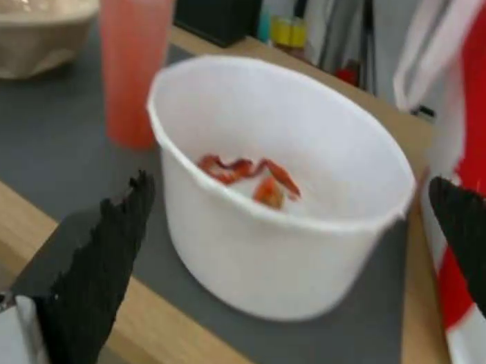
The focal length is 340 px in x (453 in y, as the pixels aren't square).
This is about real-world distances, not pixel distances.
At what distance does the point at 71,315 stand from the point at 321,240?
6.49 inches

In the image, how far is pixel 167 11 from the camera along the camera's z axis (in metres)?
0.343

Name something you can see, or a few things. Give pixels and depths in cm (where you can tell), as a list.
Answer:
- clear lid [14,17]
- red cup [136,35]: 33.2 cm

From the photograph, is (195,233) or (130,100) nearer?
(195,233)

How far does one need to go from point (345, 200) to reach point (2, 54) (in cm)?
41.3

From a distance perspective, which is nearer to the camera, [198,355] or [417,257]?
[198,355]

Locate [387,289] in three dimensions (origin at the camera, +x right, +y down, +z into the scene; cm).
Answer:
(14.8, 8.2, 33.1)

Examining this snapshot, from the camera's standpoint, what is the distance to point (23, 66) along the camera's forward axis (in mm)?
430

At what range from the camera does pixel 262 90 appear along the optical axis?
38.5 centimetres

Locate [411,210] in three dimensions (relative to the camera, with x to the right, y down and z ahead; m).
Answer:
(0.225, 0.028, 0.431)

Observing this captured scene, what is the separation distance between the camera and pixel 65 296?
0.261ft

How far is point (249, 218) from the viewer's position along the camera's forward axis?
21.4cm

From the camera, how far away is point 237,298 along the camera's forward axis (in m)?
0.261

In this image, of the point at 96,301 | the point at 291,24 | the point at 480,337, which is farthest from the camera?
the point at 291,24

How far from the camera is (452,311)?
264 mm

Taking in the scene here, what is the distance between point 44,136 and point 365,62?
2.549 meters

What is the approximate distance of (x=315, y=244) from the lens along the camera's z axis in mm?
219

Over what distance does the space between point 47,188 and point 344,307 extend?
28.4 centimetres
